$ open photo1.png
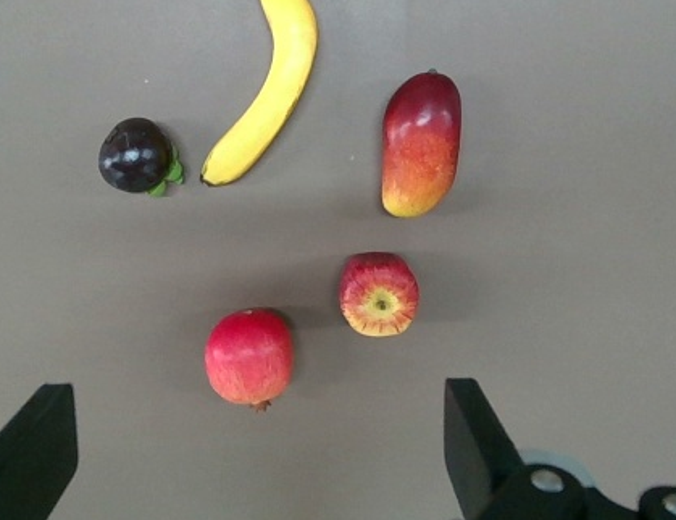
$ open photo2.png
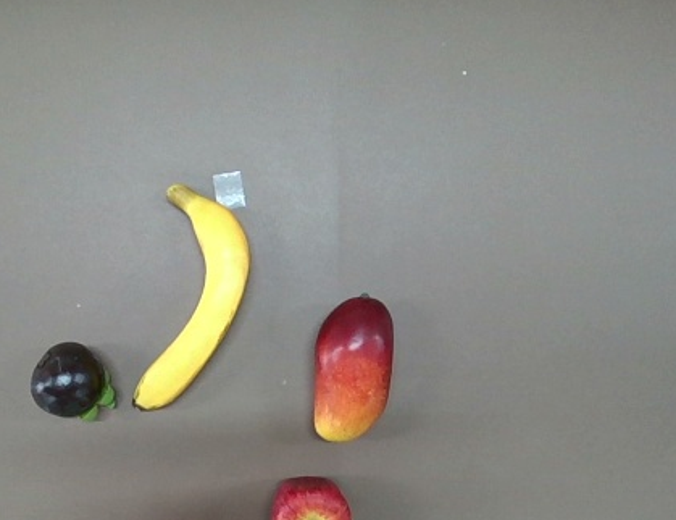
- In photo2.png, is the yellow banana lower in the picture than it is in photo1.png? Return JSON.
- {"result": "yes"}
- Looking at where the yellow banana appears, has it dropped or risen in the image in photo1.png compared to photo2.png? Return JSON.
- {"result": "risen"}
